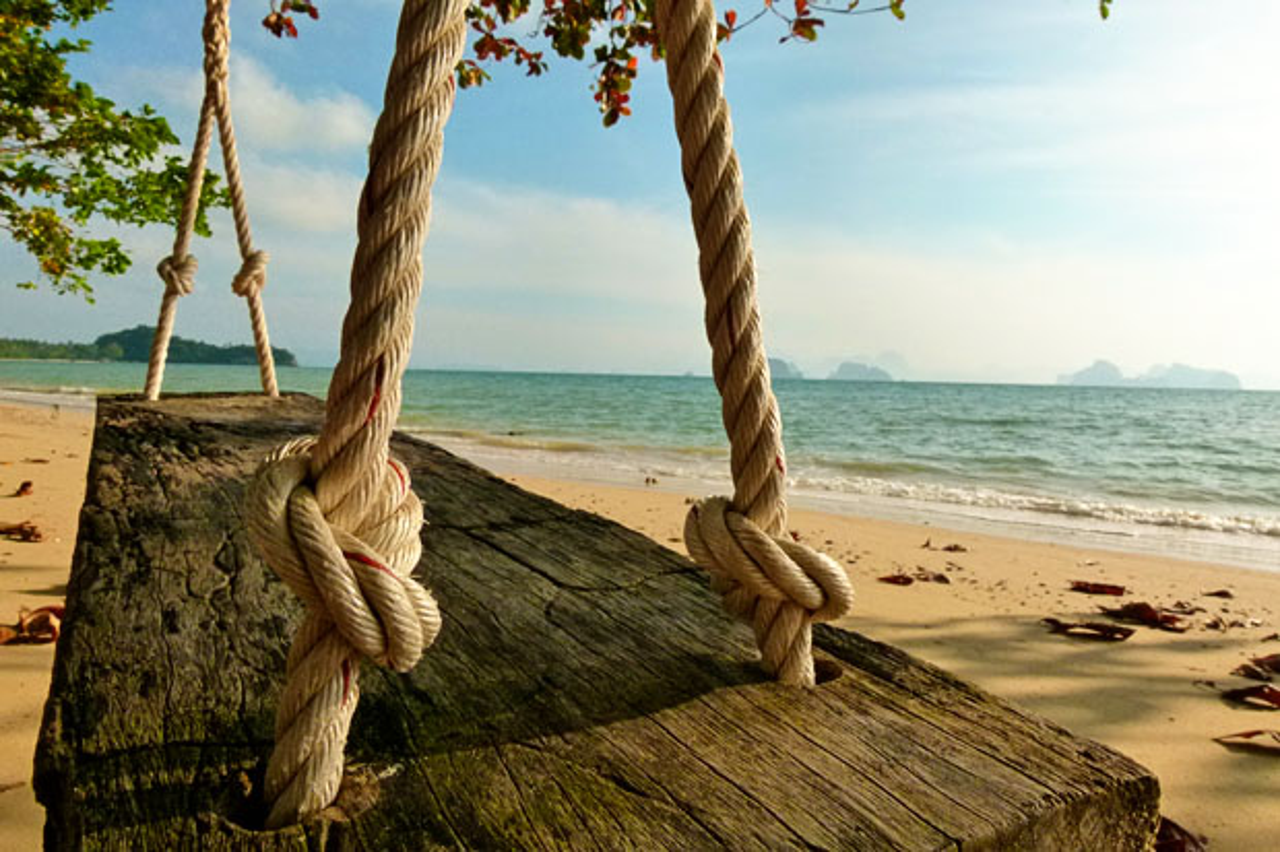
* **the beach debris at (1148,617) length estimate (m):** 0.153
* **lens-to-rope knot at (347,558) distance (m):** 0.440
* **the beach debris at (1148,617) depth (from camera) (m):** 1.629
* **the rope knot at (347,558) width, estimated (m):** 0.070
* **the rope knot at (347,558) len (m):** 0.111
